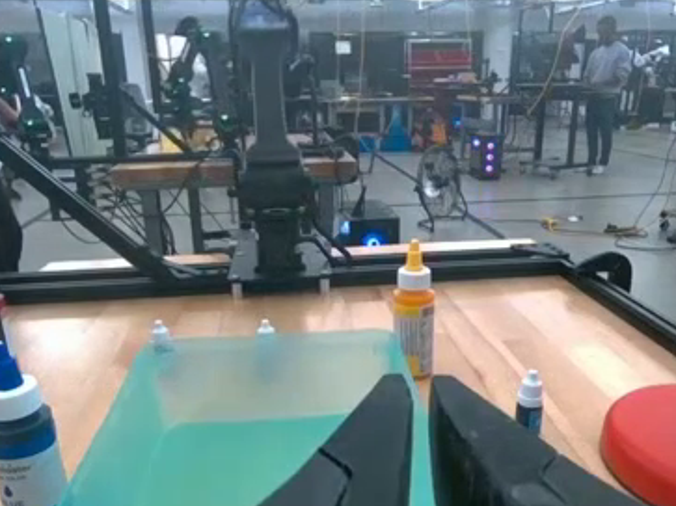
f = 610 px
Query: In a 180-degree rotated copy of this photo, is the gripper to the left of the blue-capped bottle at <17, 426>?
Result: yes
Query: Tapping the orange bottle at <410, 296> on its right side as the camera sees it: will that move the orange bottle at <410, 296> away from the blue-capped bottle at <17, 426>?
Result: no
